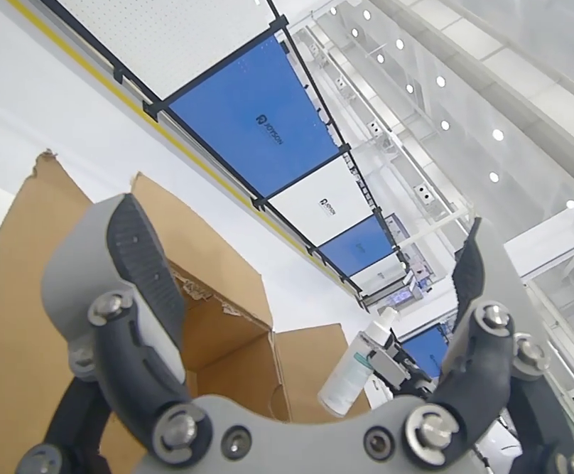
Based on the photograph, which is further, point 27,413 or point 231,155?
point 231,155

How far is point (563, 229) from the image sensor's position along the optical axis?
18.808 feet

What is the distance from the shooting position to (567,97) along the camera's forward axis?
5594 millimetres

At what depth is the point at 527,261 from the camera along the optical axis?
5871 millimetres

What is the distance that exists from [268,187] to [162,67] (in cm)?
152.8

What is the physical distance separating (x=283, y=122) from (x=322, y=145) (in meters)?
0.514

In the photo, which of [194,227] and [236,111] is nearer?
[194,227]

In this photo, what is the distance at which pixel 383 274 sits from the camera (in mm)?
6132

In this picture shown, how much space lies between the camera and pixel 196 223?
1.706ft

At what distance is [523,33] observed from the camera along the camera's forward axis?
5.879 metres

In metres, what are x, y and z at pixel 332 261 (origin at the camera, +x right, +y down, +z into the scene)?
(0.684, 0.361, 5.033)

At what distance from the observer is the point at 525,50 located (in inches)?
235.00

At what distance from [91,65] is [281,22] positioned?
1224mm

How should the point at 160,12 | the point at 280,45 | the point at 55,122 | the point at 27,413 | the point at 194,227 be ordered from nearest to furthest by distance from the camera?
the point at 27,413, the point at 194,227, the point at 55,122, the point at 160,12, the point at 280,45

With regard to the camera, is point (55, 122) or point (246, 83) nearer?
point (55, 122)

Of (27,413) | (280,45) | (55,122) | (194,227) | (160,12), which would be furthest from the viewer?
(280,45)

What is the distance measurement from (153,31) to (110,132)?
719 mm

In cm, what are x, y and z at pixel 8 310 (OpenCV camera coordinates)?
(-16.8, 4.4, 21.2)

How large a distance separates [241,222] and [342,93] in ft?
21.991

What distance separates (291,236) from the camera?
4.144 metres

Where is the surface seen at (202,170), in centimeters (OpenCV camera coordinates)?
(-67.7, -53.8, 272.2)

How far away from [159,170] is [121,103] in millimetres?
481

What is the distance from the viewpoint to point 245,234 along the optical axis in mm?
2918
